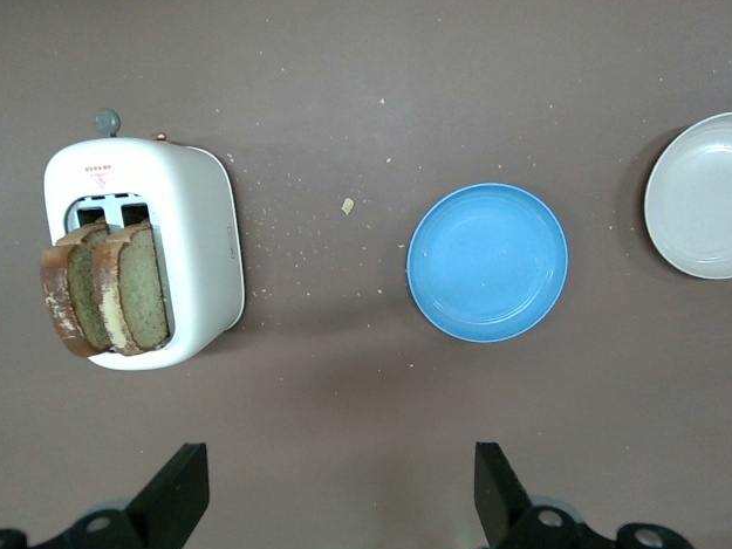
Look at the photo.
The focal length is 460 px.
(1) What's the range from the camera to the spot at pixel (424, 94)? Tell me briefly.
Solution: Along the camera's viewing axis, the spot at pixel (424, 94) is 0.543 m out.
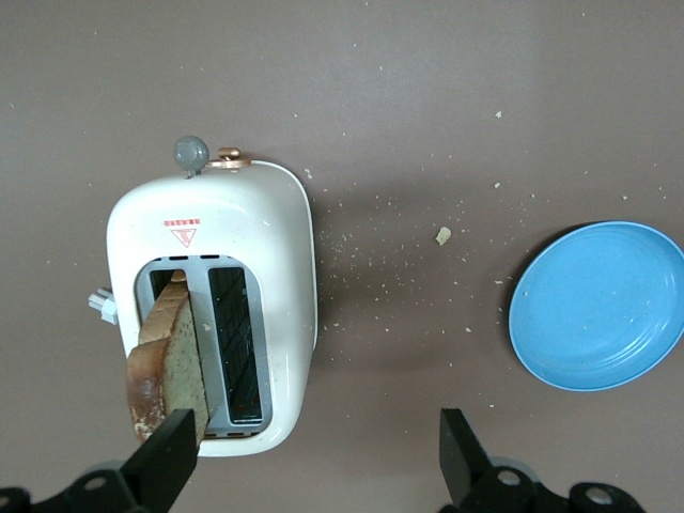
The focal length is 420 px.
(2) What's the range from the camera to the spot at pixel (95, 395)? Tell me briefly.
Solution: Along the camera's viewing axis, the spot at pixel (95, 395) is 0.500 m out.
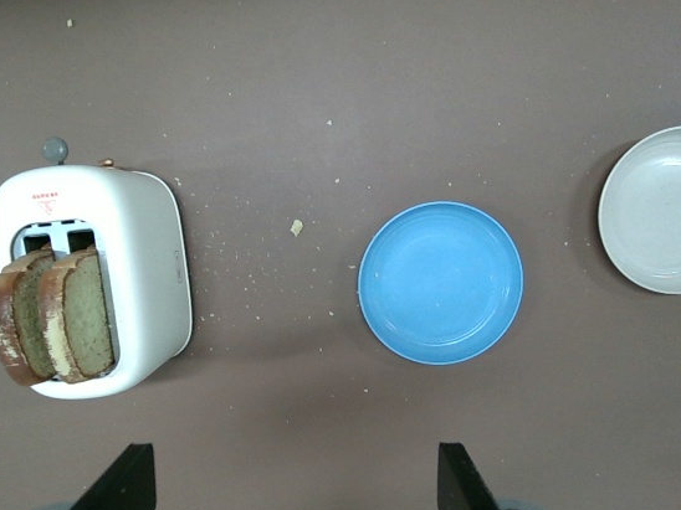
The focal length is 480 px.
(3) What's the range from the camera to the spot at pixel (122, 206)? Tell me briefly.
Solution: Along the camera's viewing axis, the spot at pixel (122, 206) is 0.440 m out.
